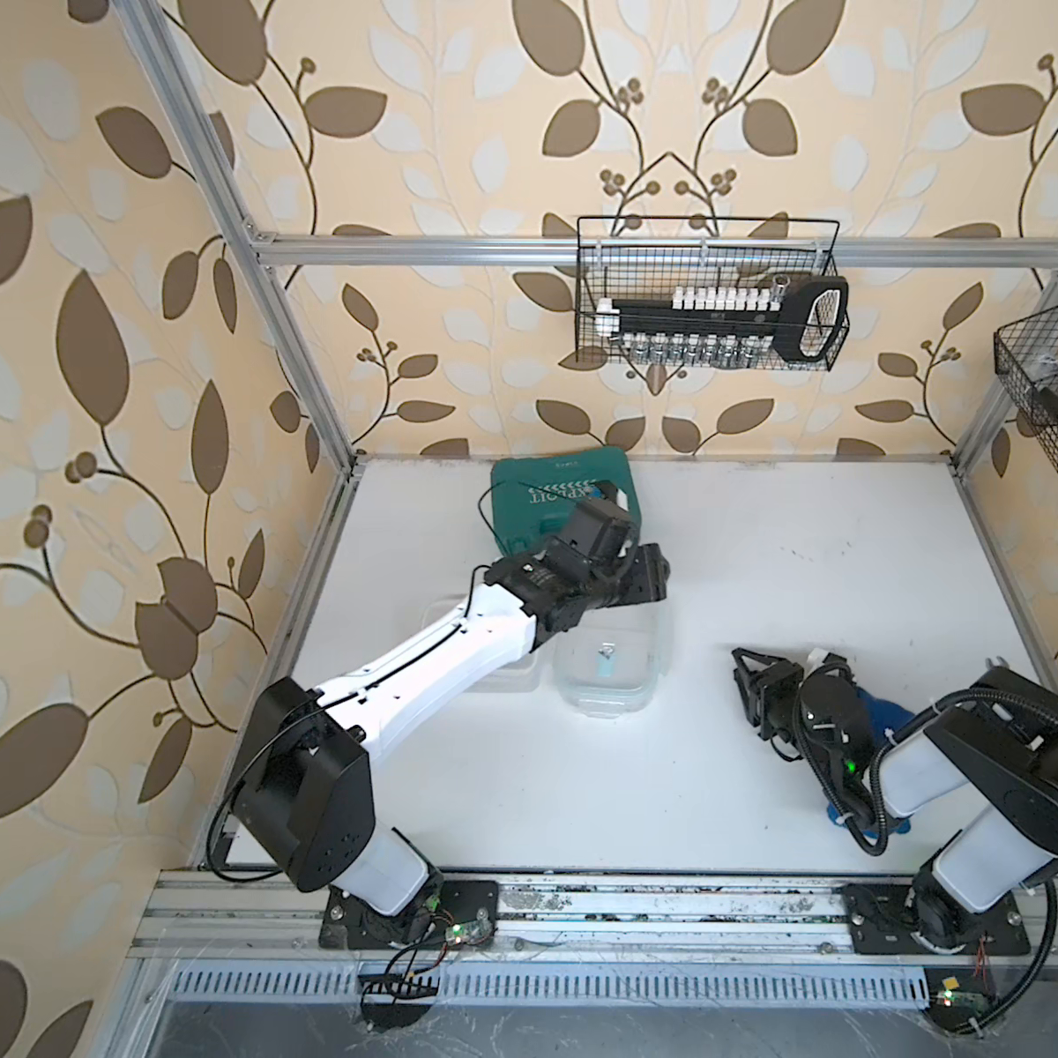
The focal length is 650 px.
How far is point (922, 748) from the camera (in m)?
0.576
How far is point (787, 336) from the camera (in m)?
0.867
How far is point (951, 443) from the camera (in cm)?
124.4
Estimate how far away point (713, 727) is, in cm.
91.4
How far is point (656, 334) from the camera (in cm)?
87.1
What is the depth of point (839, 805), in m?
0.705
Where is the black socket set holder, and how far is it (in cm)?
(701, 328), 86.6 cm
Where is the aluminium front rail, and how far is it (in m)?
(212, 920), 0.764 m
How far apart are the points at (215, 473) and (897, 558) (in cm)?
105.4
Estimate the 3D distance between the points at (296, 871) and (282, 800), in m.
0.048
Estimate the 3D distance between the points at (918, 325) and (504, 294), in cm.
66.5
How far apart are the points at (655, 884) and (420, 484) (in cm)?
78.3
